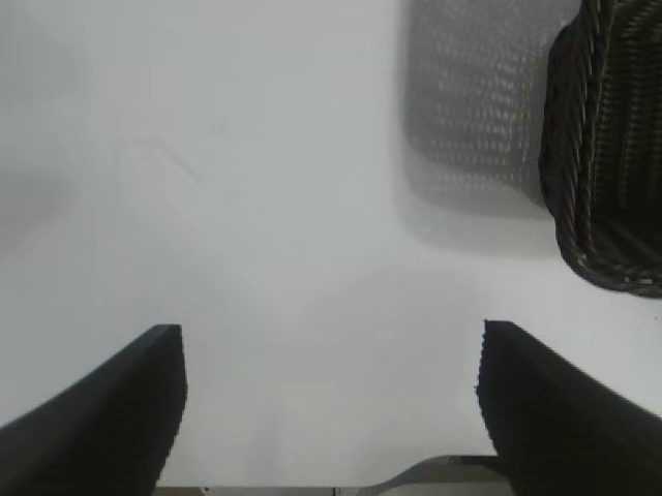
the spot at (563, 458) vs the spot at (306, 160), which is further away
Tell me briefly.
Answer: The spot at (306, 160) is further.
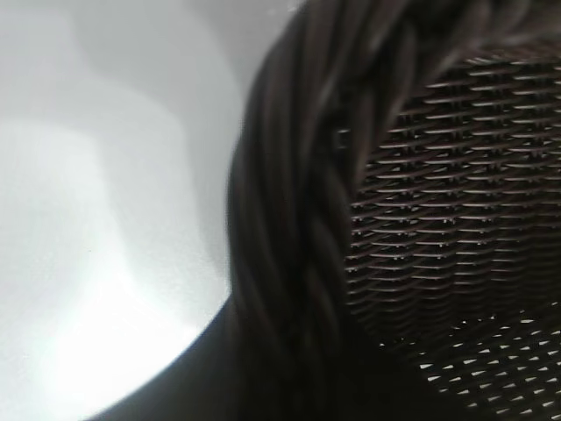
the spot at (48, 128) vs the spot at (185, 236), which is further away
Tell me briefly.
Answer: The spot at (185, 236) is further.
